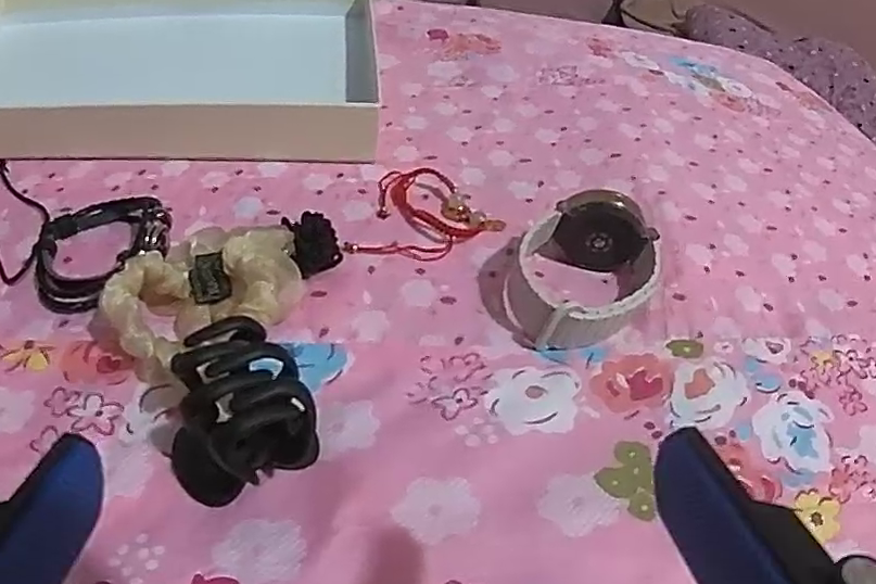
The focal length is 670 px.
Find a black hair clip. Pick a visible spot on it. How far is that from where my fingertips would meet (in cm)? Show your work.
Where the fingertips would meet: pixel (380, 421), depth ≈ 12.9 cm
Black hair clip: pixel (250, 418), depth ≈ 17.2 cm
Forward = object depth - fingertip depth = 17.2 - 12.9 = 4.3 cm
Right of the fingertips ≈ -3.4 cm
Down from the fingertips ≈ 1.2 cm
Total distance = sqrt(forward^2 + right^2 + down^2) = sqrt(4.3^2 + (-3.4)^2 + 1.2^2) = 5.6 cm
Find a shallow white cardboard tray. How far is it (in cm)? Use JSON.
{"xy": [213, 65], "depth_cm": 45.2}
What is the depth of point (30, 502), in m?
0.081
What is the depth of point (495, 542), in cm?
18.5
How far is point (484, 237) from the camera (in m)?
0.313
